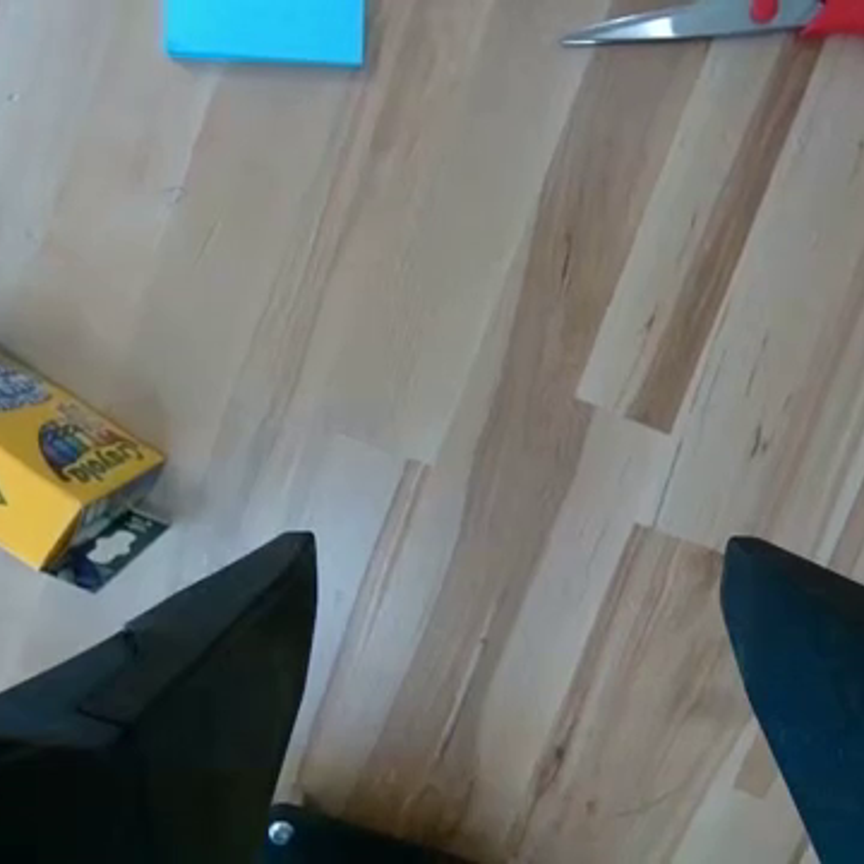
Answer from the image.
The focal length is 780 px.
1. position of the light-blue notepad wrt camera, x right, y down, z forward, units cm?
-10.2, -15.7, 30.3
